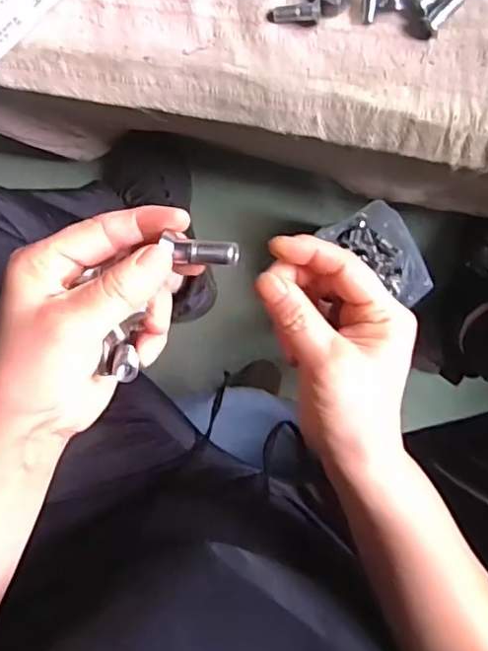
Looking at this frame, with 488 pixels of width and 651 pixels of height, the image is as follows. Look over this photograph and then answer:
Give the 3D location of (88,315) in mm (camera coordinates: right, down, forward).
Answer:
(-66, -8, 250)

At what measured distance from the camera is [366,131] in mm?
429

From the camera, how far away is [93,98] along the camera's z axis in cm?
44.1

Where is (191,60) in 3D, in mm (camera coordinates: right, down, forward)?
(-39, -205, 412)

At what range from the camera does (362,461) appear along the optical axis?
29.6cm

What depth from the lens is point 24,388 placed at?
0.835 feet

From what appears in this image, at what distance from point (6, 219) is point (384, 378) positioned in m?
0.285

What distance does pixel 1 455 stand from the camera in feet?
0.869

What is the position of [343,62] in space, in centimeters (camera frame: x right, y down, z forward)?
(7.5, -20.0, 40.8)

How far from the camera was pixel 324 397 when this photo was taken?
287 millimetres

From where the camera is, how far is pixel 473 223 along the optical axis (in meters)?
0.670

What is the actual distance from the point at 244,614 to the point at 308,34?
0.367 metres

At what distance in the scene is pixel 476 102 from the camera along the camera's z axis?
404mm

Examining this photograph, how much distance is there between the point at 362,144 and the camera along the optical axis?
439mm
